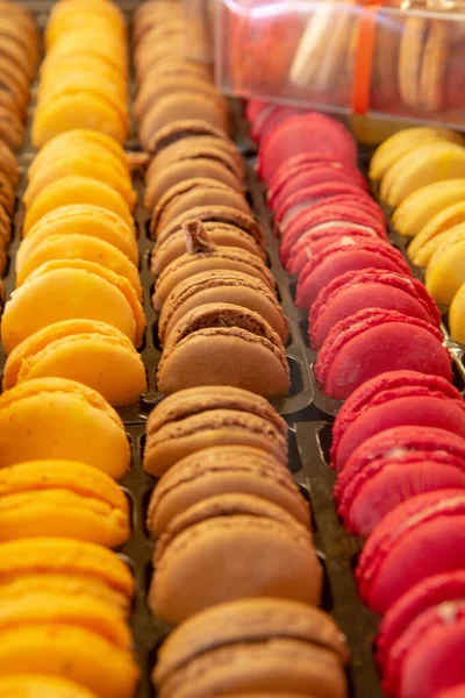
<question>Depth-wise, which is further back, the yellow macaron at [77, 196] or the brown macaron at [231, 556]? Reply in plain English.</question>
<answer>From the camera's viewpoint, the farther of the yellow macaron at [77, 196] and the brown macaron at [231, 556] is the yellow macaron.</answer>
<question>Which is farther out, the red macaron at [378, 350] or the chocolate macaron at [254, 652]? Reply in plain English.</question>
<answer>Out of the red macaron at [378, 350] and the chocolate macaron at [254, 652], the one further from the camera is the red macaron.</answer>
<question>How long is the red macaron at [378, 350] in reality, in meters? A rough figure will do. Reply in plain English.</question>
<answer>Lengthwise, the red macaron at [378, 350] comes in at around 0.04 meters.</answer>
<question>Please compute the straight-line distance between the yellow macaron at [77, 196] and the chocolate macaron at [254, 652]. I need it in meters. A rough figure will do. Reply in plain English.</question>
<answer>The direct distance between the yellow macaron at [77, 196] and the chocolate macaron at [254, 652] works out to 0.25 meters.</answer>
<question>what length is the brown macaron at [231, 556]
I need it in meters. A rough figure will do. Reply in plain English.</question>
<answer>At its longest, the brown macaron at [231, 556] measures roughly 0.04 meters.</answer>
